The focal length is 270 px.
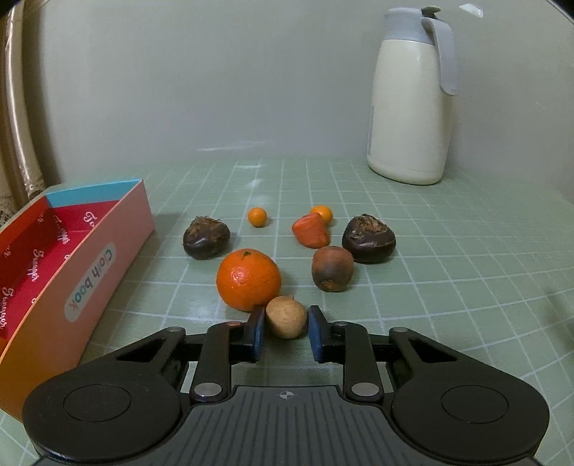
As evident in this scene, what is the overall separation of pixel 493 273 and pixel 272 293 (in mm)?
203

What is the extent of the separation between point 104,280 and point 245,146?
14.39 inches

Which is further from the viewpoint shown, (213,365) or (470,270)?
(470,270)

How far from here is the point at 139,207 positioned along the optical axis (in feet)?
0.735

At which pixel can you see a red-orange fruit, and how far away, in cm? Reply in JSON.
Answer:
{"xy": [310, 230], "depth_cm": 22.8}

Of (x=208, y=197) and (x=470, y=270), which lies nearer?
(x=470, y=270)

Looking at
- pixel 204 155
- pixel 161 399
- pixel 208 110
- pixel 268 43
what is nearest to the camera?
pixel 161 399

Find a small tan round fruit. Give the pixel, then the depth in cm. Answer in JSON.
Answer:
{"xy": [286, 316], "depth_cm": 13.8}

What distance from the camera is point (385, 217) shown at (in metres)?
0.274

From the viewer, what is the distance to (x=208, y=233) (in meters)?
0.213

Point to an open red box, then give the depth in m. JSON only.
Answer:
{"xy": [86, 265], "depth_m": 0.148}

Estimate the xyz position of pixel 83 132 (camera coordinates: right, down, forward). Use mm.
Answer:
(-461, -259, 432)

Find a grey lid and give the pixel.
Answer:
(408, 26)

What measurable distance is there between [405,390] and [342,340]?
43mm

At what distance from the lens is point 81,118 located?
0.413 meters

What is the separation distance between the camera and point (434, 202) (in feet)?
1.004

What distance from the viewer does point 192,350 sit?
0.091m

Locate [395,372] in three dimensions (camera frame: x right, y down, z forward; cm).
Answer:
(3.8, 4.3, 8.1)

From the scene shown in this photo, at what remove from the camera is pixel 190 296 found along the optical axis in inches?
7.31

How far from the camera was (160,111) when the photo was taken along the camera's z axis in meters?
0.420

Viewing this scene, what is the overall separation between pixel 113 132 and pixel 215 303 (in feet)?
1.624

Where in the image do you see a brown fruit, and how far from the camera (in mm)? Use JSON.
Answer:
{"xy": [332, 268], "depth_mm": 175}
